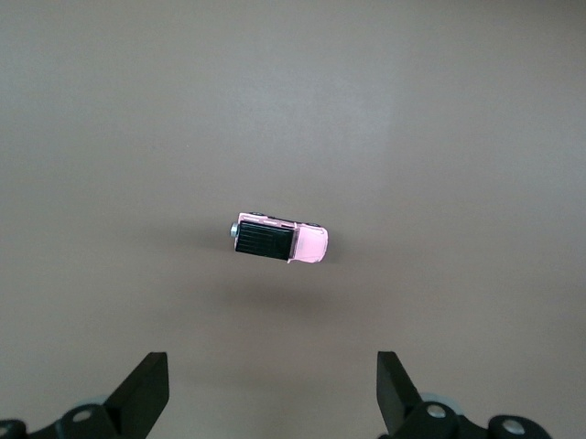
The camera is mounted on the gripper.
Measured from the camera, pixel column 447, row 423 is 3.9 inches away.
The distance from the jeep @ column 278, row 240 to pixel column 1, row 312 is 16.7 inches.
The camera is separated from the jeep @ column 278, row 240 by 18.2 inches.
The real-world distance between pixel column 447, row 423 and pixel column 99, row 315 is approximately 21.3 inches.
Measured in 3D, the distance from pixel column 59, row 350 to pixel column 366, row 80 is 23.3 inches.
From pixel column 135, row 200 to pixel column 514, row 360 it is 24.2 inches.
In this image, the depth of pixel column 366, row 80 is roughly 18.7 inches.
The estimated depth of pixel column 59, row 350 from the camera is 20.7 inches.
